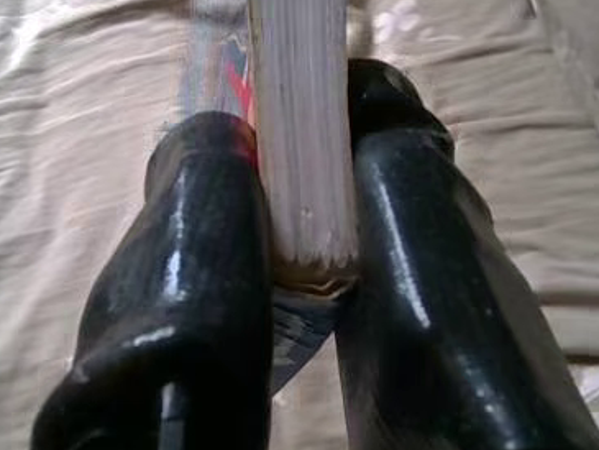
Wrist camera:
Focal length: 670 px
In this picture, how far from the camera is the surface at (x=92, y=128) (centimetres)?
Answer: 51.3 centimetres
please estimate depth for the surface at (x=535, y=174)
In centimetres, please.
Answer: 45.7 centimetres
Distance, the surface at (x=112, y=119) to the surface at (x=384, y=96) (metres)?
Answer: 0.471 metres
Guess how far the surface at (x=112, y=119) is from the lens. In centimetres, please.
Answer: 51.7 centimetres
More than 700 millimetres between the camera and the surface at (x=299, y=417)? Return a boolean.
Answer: false
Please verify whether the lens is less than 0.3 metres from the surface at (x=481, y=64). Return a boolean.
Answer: false
